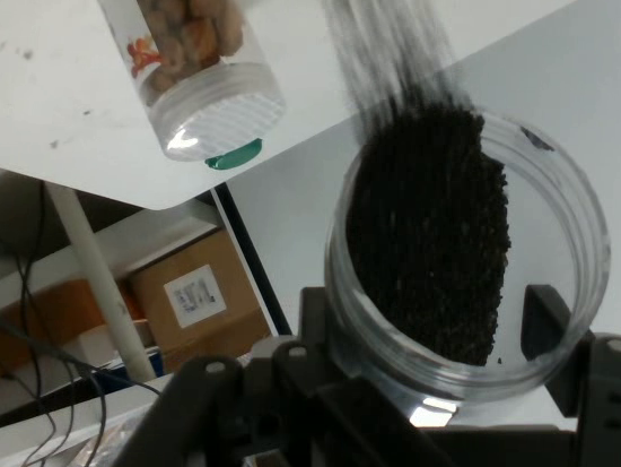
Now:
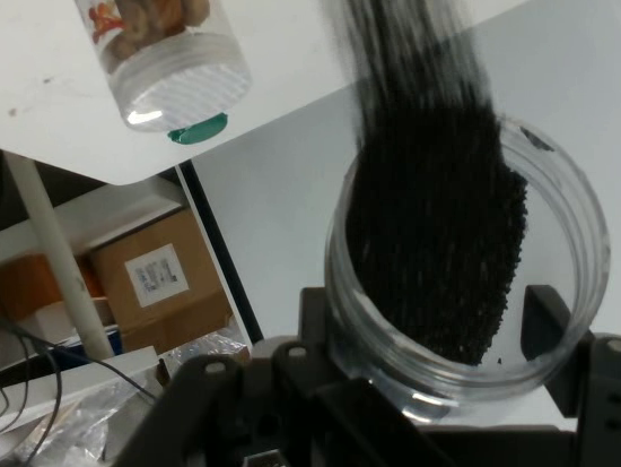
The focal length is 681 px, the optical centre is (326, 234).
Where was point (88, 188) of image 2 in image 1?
[126, 213]
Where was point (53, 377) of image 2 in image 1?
[98, 400]
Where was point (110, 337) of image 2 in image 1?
[151, 359]
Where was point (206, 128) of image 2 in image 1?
[241, 154]
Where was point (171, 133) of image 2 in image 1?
[208, 161]
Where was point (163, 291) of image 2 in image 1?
[201, 311]
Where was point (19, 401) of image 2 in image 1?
[66, 426]
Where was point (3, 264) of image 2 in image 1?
[47, 289]
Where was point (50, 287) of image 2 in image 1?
[92, 311]
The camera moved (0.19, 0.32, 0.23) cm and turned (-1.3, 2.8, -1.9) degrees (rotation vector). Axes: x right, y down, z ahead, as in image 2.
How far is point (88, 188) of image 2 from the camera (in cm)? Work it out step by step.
Same point in image 1: (126, 213)
Lens distortion: small
Corrected for the turn = (126, 213) rotated by (1.3, -2.8, 1.9) degrees = (90, 190)
Disparity in x = 90 - 88 = 2 px, too small to triangulate
Depth by eye ~ 126.6 cm
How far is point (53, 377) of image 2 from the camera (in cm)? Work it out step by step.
Same point in image 1: (98, 400)
Lens distortion: small
Corrected for the turn = (98, 400) rotated by (1.3, -2.8, 1.9) degrees = (56, 378)
Disparity in x = 56 - 53 = 3 px, too small to triangulate
Depth by eye ~ 87.1 cm
